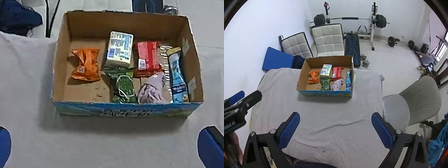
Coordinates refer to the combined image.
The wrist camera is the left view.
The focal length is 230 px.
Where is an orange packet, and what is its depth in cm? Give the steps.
Position in the image: (85, 64)
Endpoints: (85, 47), (85, 82)
Apparent size = 82 - 47 = 35 px
Physical size ≈ 9.0 cm
Depth = focal length * physical size / apparent size = 230 * 9.0 / 35 = 59.1 cm
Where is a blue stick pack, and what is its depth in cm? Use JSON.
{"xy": [176, 75], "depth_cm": 57.4}
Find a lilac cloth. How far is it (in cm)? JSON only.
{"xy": [152, 93], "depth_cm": 51.5}
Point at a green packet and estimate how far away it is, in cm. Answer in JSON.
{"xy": [123, 87], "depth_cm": 54.4}
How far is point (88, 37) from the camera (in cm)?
66.3
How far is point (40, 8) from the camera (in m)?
1.175
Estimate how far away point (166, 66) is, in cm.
61.4
